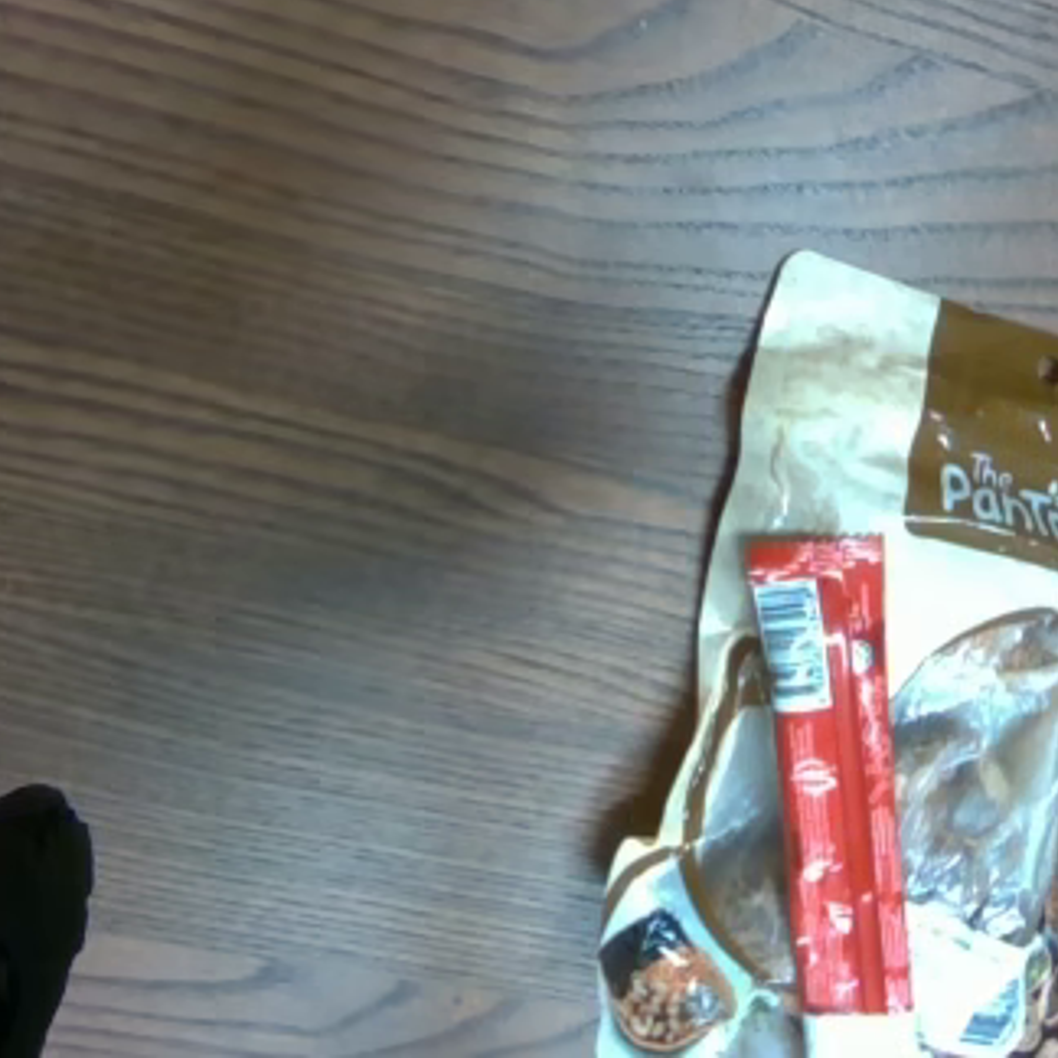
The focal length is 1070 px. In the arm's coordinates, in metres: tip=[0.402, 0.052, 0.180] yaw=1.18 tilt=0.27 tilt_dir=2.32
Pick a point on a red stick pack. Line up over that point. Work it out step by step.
Red stick pack: at (817, 582)
Spot straight below the gripper: (554, 452)
Error right in the picture ≈ 0.063 m
Error up in the picture ≈ -0.028 m
Picture right, in the arm's axes = (cos(yaw), sin(yaw)) = (cos(1.18), sin(1.18)) = (0.381, 0.925)
Picture up, in the arm's axes = (-sin(yaw), cos(yaw)) = (-0.925, 0.381)
Move = error right × picture right + error up × picture up = 0.063 × (0.381, 0.925) + (-0.028) × (-0.925, 0.381) = (0.050, 0.048) m
New position = tip + move = (0.402, 0.052) + (0.050, 0.048) = (0.452, 0.100) m
Distance to move = √(0.050² + 0.048²) = 0.069 m
Lined up before moving (within 0.02 m)? 0.069 ≥ 0.02, so no
